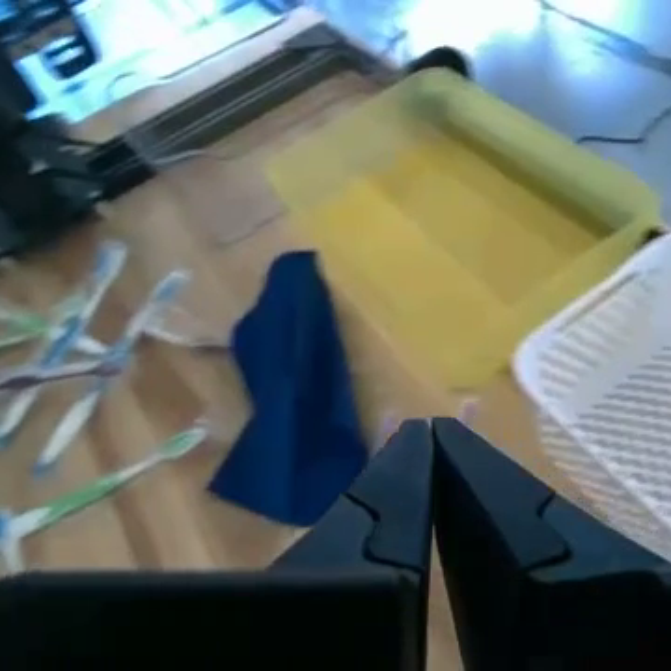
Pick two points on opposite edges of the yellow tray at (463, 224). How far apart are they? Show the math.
Real size ≈ 20.9 cm
Edges: (347, 305), (541, 124)
Size in the image = sqrt((541 - 347)^2 + (305 - 124)^2) = 265 px
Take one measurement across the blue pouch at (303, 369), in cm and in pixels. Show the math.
Real size ≈ 17.9 cm
Edges: (281, 520), (319, 269)
Size in the image = sqrt((319 - 281)^2 + (520 - 269)^2) = 254 px
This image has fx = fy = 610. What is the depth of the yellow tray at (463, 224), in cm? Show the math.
Distance = focal length * real size / size in the image = 610 * 20.9 / 265 = 48.1 cm
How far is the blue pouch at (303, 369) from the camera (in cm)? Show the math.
Distance = focal length * real size / size in the image = 610 * 17.9 / 254 = 43.0 cm
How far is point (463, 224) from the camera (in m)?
0.503
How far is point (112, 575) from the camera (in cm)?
3.5
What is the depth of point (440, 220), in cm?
51.0
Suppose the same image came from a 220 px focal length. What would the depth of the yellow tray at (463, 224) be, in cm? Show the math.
Distance = focal length * real size / size in the image = 220 * 20.9 / 265 = 17.4 cm
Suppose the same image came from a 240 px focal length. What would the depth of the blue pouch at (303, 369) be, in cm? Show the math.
Distance = focal length * real size / size in the image = 240 * 17.9 / 254 = 16.9 cm
